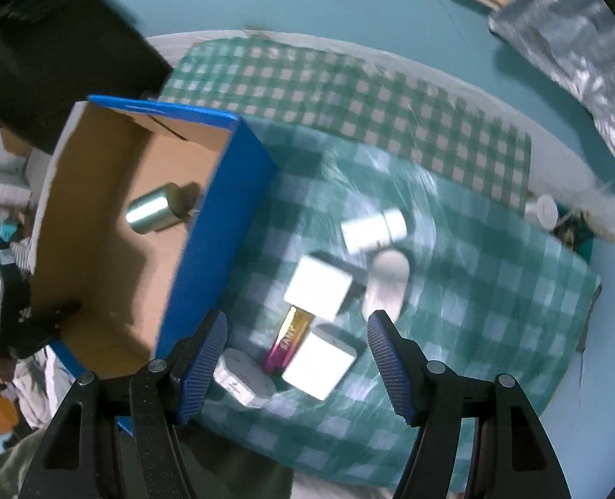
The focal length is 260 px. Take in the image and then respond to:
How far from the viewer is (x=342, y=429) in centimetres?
25.7

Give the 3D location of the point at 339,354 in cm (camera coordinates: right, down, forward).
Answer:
(3.1, 9.9, 23.2)

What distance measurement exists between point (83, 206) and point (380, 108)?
668mm

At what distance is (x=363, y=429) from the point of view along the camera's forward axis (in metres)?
0.254

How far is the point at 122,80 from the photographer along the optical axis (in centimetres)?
67.6

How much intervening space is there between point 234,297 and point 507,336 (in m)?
0.328

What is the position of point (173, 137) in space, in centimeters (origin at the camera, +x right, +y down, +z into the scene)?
(-17.4, -14.7, 29.0)

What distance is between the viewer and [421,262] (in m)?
0.253

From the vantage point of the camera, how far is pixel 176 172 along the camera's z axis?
28.8 cm

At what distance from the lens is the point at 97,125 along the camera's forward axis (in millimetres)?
223

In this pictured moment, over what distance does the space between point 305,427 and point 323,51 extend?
2.786ft

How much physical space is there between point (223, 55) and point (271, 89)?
24.3 centimetres

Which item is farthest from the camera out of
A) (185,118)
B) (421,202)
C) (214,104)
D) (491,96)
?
(214,104)

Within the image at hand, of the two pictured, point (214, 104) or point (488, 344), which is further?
point (214, 104)

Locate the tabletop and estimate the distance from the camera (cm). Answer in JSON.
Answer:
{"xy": [478, 271], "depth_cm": 24.4}

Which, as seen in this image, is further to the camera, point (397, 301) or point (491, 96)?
point (491, 96)

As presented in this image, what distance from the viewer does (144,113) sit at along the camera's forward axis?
20.3 cm

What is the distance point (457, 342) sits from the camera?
0.245 m
